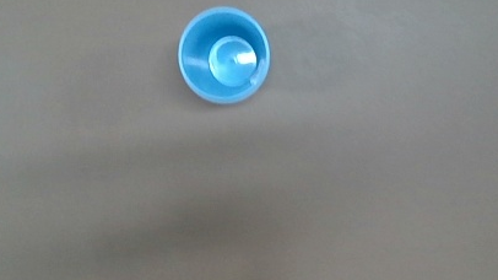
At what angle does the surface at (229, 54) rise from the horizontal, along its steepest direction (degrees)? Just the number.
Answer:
4
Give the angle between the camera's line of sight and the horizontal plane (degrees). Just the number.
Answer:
82
